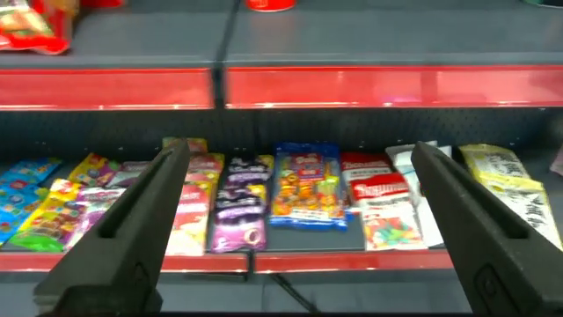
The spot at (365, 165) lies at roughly 72 centimeters from the camera.
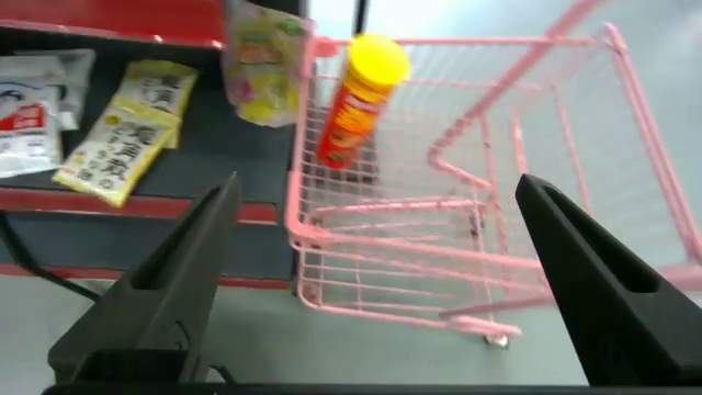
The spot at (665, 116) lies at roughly 160 centimeters from the camera.
